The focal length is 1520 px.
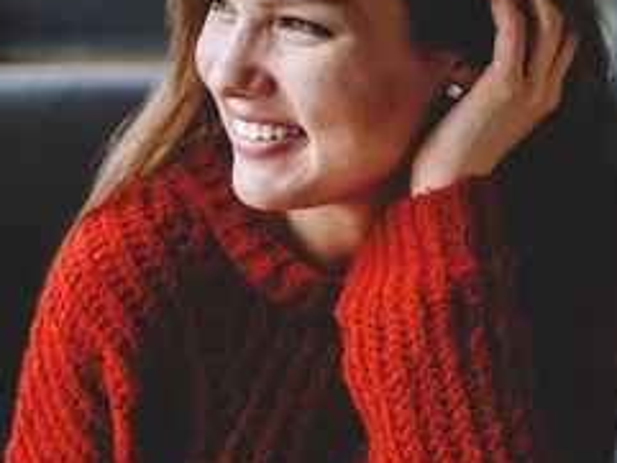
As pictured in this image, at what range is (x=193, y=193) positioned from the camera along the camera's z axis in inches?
49.8

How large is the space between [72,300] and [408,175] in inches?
13.7

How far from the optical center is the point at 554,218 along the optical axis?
1.39 meters

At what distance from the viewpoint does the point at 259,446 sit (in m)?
1.24

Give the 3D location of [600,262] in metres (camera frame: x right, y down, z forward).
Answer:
(0.26, 0.03, 1.34)

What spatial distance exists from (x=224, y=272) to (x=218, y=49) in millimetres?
198

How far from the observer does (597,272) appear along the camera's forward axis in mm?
1335

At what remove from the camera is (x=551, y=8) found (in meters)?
1.29

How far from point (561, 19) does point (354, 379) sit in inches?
14.3

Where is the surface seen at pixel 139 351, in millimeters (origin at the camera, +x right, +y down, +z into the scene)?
(-129, 92, 1166)

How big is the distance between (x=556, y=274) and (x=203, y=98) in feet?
1.16

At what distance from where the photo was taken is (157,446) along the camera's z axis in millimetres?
1210

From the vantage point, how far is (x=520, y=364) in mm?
1152

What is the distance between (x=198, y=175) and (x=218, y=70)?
167mm

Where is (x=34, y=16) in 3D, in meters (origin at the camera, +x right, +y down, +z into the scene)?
(-0.92, -0.72, 5.18)

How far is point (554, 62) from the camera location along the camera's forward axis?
131cm

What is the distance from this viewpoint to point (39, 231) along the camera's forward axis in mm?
1877

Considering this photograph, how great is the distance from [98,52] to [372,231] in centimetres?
401
